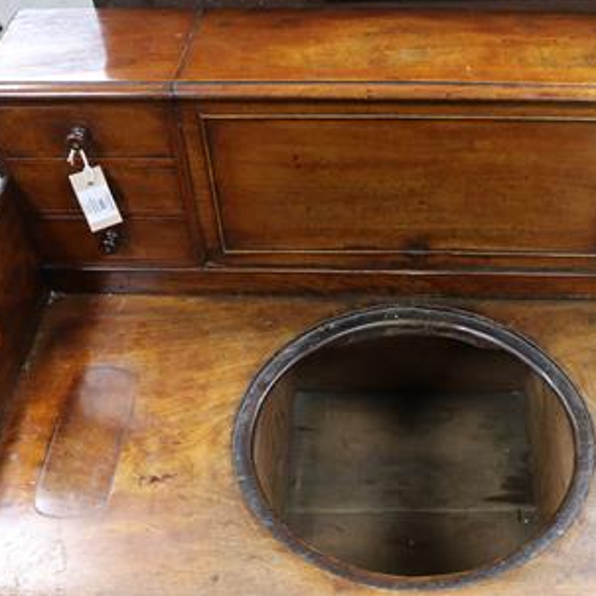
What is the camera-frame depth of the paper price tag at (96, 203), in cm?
137.6
